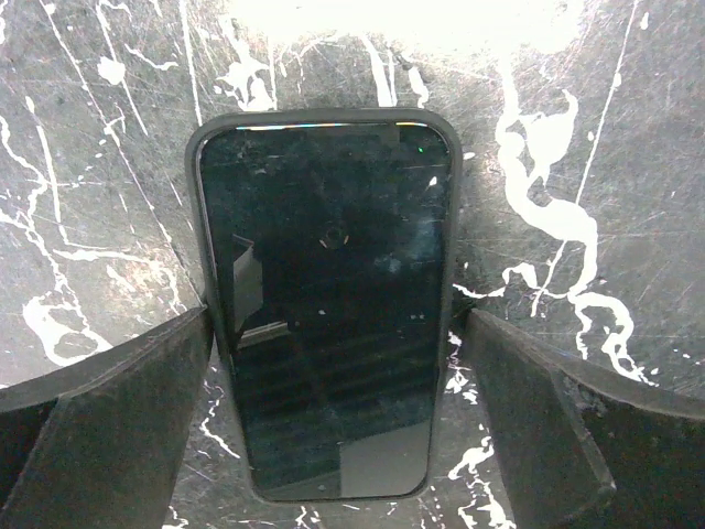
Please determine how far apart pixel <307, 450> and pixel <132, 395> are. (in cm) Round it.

8

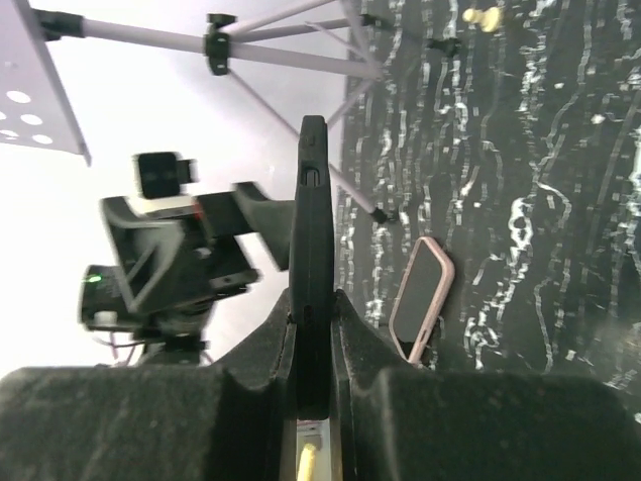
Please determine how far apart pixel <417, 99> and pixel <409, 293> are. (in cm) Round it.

25

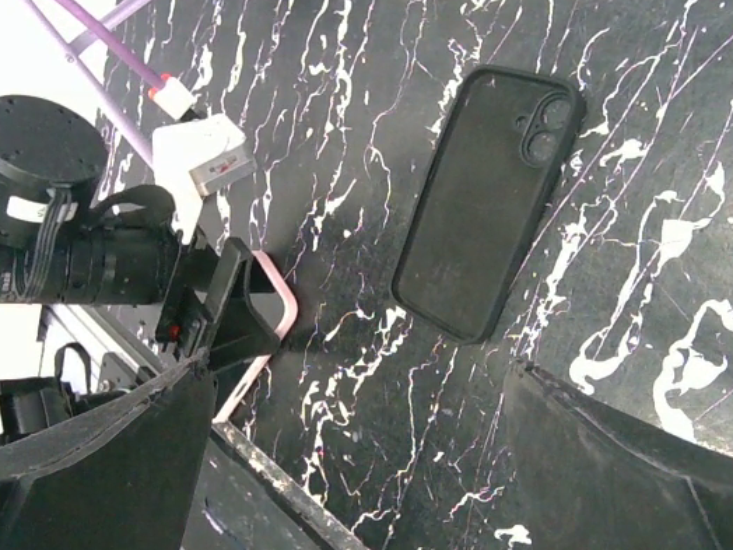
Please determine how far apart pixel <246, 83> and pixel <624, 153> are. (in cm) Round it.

33

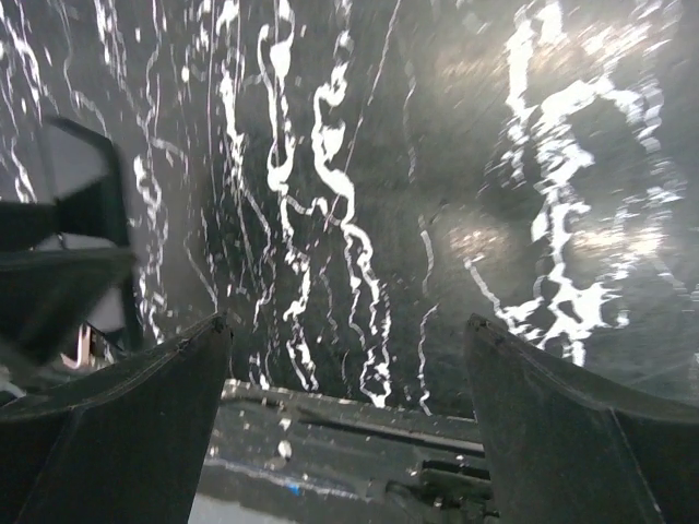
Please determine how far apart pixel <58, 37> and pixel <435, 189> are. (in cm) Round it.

33

